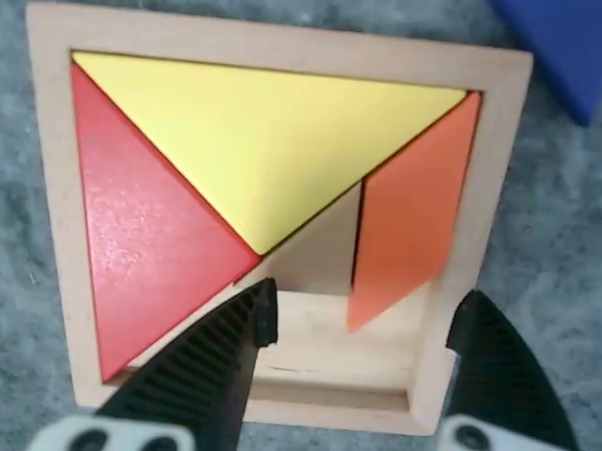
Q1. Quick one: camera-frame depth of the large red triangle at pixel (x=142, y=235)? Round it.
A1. 13 cm

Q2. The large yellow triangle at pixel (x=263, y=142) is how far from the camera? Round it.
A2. 12 cm

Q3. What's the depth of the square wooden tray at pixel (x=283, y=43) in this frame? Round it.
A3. 11 cm

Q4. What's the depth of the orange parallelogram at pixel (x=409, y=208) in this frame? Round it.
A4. 12 cm

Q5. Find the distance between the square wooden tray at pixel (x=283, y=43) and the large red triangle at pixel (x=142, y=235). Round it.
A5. 7 cm

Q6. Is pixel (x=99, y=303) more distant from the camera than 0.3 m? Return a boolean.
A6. False

